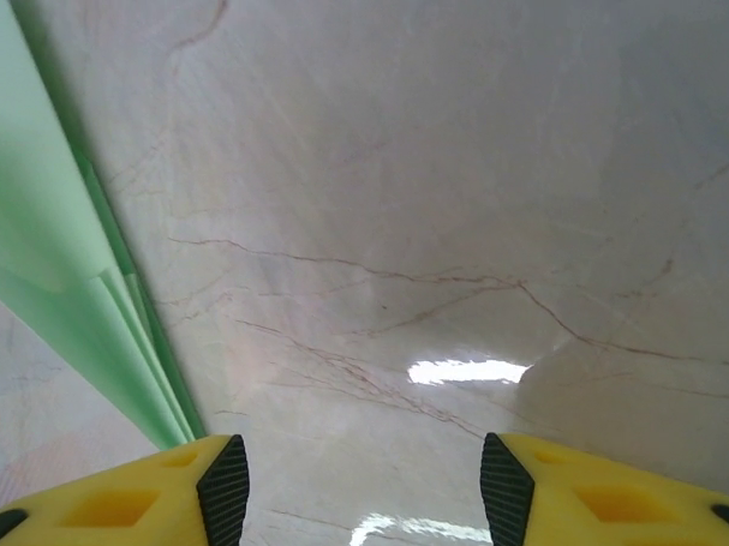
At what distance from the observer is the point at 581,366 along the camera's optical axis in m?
0.088

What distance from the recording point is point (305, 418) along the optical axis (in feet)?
0.443

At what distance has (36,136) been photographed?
0.523ft

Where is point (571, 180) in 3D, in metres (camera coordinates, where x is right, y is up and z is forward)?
(0.034, 0.015, 0.079)

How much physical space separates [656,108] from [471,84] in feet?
0.095

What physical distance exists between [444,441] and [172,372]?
3.97 inches

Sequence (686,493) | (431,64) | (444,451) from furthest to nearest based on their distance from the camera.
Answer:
(444,451)
(431,64)
(686,493)

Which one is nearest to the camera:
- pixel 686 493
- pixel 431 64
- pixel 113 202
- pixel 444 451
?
pixel 686 493

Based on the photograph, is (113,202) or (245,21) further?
(113,202)

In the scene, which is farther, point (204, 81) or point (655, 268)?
point (204, 81)

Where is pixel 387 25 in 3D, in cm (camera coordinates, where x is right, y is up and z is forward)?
(0.4, 4.6, 8.8)

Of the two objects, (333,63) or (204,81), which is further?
(204,81)

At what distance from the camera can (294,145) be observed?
0.354ft

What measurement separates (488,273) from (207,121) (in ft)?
0.264

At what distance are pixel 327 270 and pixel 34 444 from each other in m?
0.283

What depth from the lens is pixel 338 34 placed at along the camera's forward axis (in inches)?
3.69

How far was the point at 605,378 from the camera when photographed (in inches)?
3.38

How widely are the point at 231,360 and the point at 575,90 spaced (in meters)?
0.118

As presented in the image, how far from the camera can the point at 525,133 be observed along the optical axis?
0.081m

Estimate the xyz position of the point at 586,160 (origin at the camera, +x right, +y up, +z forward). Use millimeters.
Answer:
(36, 18, 77)

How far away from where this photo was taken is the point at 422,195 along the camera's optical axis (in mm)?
94

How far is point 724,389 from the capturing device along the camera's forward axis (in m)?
0.076
